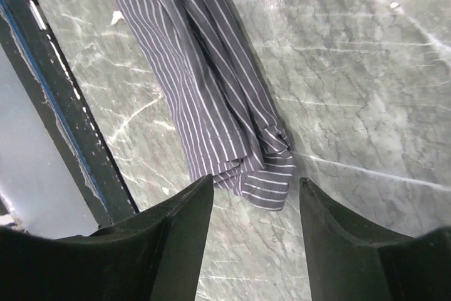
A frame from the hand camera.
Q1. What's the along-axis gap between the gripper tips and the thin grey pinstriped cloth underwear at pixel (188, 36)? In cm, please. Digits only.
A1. 9

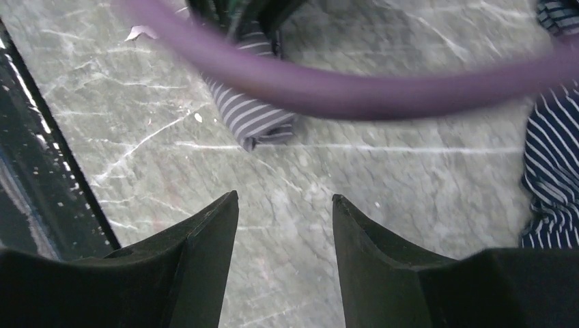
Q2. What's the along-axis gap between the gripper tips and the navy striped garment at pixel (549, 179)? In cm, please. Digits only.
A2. 5

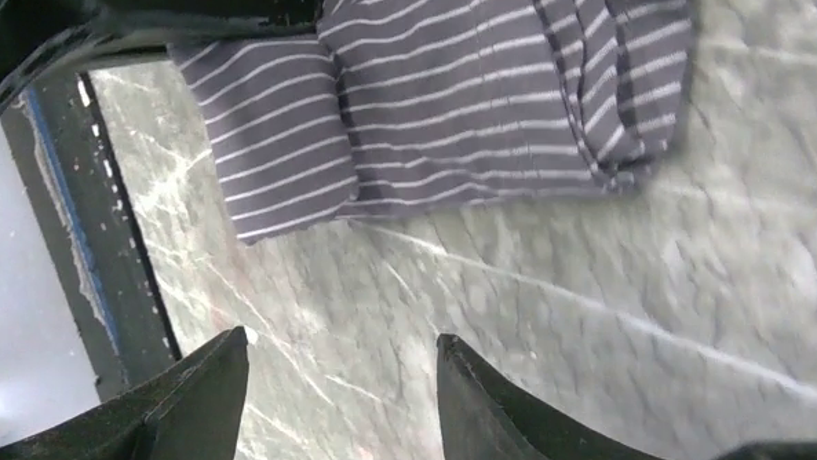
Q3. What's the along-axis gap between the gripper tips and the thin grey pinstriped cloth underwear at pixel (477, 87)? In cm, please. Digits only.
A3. 6

